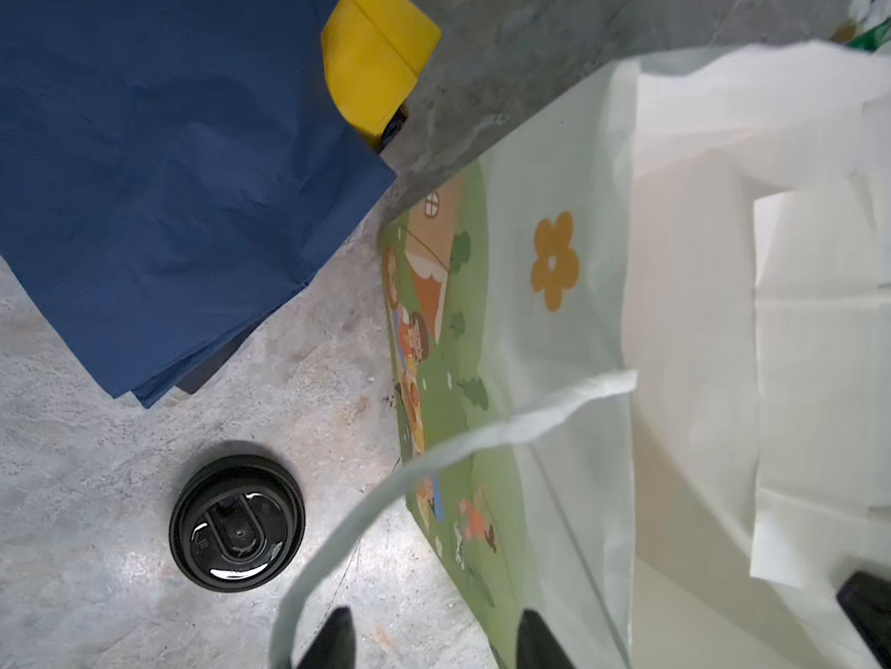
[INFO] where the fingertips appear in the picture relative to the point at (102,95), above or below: below
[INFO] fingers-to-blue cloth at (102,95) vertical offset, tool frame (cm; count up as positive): 9.8
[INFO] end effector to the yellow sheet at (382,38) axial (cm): 26.4
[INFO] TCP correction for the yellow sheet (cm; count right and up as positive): (-2.7, 12.8)
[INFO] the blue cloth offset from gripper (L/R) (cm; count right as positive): -17.1
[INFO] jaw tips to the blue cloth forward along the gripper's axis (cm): 21.8
